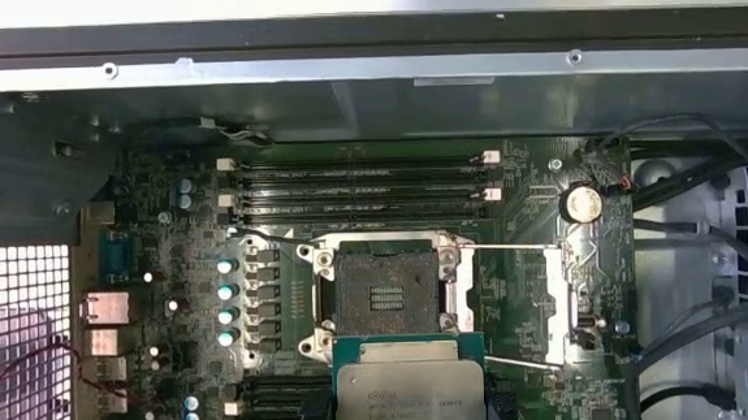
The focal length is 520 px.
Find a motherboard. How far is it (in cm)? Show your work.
Pixel: (247, 254)
Endpoints: (86, 296), (634, 303)
Size in pixels = sqrt((634 - 86)^2 + (303 - 296)^2) = 548 px
True size ≈ 30.0 cm
Distance from the camera = focal length * true size / size in pixels = 520 * 30.0 / 548 = 28.5 cm
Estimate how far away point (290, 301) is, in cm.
29.8
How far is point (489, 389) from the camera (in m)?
0.152
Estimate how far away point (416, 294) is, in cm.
29.3
